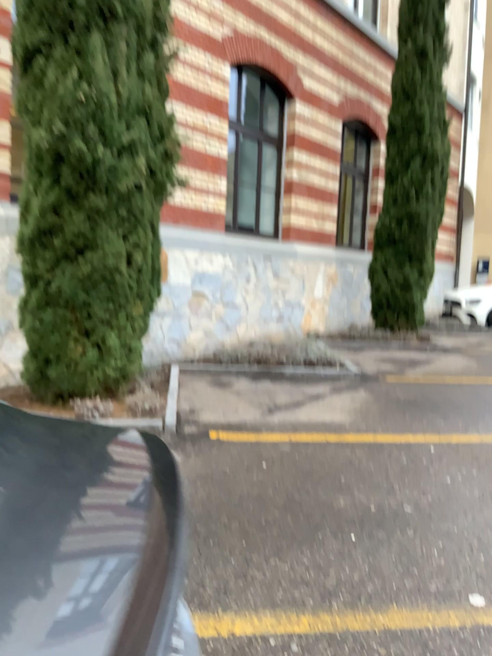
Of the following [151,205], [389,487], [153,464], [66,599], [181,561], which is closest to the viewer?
[66,599]

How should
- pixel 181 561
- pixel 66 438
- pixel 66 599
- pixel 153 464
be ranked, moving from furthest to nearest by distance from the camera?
pixel 66 438 > pixel 153 464 > pixel 181 561 > pixel 66 599

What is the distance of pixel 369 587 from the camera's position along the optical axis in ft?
7.75

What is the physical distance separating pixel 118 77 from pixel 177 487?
4020 mm

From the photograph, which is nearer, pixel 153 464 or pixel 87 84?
pixel 153 464

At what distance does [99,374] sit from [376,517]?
2.54 meters

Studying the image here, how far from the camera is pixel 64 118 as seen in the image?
4.13m

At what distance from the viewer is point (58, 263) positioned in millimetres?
4391

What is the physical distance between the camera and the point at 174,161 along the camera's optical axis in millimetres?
4840

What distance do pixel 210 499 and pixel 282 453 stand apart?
0.91 meters

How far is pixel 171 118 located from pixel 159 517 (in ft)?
14.4

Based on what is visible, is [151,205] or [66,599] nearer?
[66,599]

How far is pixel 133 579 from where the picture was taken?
2.14ft

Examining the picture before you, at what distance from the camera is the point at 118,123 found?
13.8 ft

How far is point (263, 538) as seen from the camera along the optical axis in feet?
8.95

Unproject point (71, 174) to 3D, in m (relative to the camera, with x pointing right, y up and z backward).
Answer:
(-1.33, 1.13, -4.22)

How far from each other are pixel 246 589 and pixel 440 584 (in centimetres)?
85

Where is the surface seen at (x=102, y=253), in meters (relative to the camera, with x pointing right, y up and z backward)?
(-1.12, 0.53, -4.33)

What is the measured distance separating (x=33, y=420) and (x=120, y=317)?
3.47 m

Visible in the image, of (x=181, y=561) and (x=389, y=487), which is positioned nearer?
(x=181, y=561)

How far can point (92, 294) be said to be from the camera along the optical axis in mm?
4395

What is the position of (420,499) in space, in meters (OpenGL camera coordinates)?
(1.03, -1.05, -3.21)

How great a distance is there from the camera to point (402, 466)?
12.2 ft
